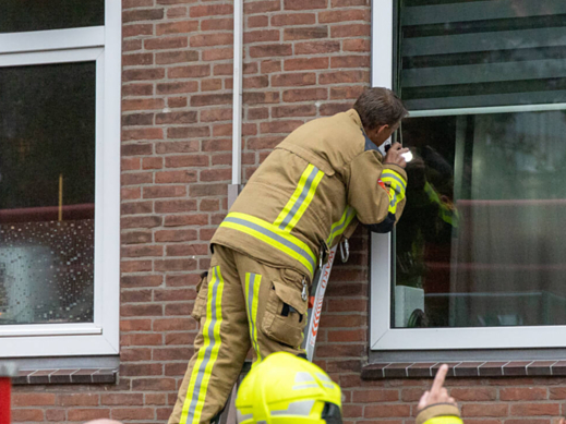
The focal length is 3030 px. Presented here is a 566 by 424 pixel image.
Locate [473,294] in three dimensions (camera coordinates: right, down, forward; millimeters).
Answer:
(926, 402, 14703)

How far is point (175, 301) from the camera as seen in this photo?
50.0ft

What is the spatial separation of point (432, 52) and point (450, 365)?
1670 millimetres

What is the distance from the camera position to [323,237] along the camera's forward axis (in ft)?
45.8

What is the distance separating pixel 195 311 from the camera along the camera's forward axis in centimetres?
1431

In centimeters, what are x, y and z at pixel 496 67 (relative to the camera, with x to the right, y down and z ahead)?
(105, -71, 1487)

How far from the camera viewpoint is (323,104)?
14938 mm

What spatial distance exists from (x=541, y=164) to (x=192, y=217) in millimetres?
1844

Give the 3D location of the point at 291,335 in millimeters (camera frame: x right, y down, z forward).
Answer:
(39, 551, 13586)

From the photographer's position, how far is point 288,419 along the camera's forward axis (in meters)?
8.12

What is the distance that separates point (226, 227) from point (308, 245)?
38 centimetres

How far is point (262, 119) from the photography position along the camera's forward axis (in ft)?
49.8

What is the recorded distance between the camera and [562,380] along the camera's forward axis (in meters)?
13.8

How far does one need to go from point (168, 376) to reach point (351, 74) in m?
1.77

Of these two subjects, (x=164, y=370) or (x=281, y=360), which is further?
(x=164, y=370)

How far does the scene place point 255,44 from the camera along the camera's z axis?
15284mm

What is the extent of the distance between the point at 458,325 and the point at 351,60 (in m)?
1.42

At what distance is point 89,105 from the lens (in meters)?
16.2

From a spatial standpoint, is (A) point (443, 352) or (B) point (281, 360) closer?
(B) point (281, 360)

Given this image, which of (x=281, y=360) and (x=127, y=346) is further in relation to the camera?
(x=127, y=346)

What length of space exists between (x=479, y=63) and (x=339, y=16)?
73cm
